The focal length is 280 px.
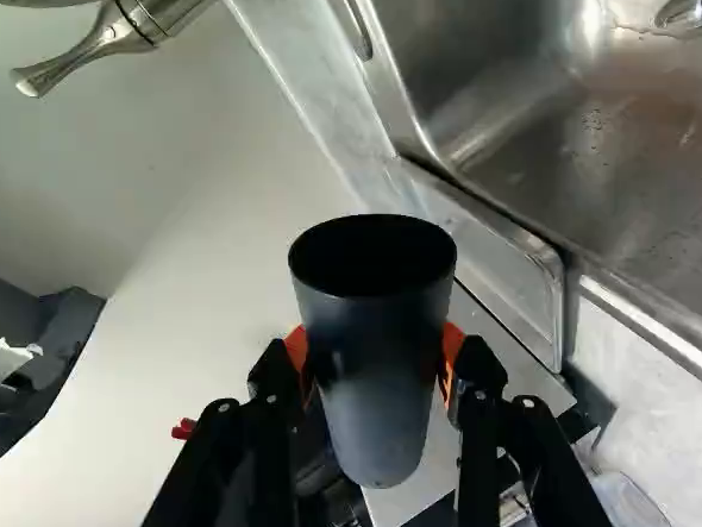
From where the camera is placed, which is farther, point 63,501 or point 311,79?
point 63,501

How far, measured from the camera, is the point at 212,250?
0.501 m

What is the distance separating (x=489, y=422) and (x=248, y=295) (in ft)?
1.741

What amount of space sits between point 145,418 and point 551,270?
844 millimetres

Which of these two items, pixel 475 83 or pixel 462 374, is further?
pixel 475 83

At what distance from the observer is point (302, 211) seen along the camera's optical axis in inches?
20.10

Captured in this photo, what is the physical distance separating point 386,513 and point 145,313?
1.638 feet

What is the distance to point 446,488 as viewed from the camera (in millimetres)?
316

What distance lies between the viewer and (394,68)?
0.296 meters

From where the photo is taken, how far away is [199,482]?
9.4 centimetres

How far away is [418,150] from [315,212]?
21.9 cm

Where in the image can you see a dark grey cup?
[381,384]

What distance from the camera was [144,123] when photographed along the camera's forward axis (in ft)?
1.266

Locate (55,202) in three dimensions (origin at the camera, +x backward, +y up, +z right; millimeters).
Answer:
(-402, 79, -390)

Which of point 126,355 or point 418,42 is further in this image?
point 126,355

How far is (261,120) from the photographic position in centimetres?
42.1

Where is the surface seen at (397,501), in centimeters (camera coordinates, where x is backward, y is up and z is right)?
(-33.4, -29.6, 5.8)

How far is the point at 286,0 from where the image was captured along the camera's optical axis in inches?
13.36
